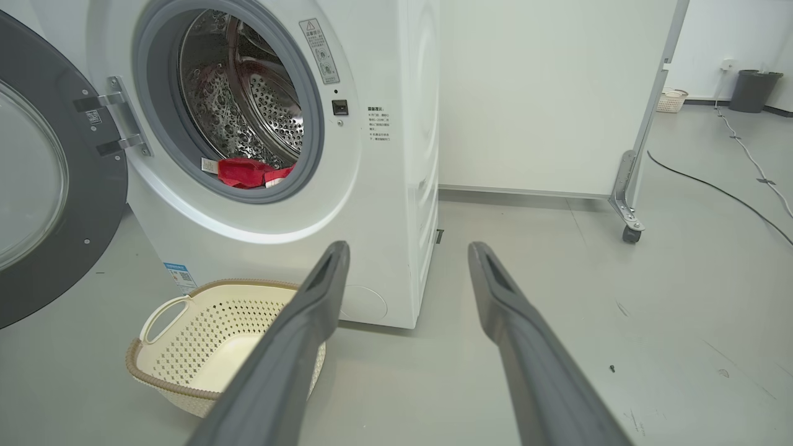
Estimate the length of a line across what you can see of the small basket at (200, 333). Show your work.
Actual span ≈ 23.7 cm
Edges: (159, 391), (240, 280)
Span in the image = √((240 − 159)² + (391 − 280)²) = 137 px
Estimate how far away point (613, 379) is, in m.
0.555
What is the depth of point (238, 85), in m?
0.813
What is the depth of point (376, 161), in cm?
45.2
